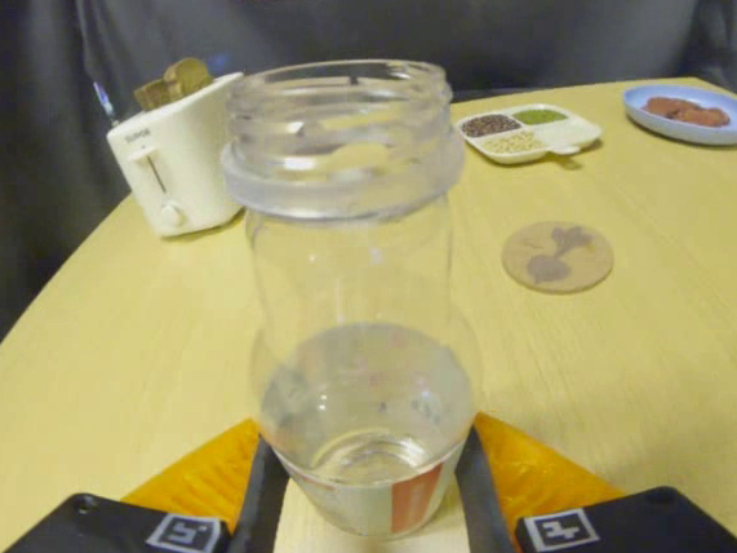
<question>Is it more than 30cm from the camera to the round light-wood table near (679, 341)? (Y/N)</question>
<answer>N.</answer>
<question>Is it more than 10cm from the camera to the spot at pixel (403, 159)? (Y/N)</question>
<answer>N.</answer>
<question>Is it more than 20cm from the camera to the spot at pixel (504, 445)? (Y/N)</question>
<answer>N.</answer>
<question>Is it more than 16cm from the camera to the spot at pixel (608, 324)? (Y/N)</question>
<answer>Y.</answer>
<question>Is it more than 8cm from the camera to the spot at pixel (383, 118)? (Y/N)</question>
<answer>N.</answer>
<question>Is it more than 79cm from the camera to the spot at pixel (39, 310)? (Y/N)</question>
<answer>N.</answer>
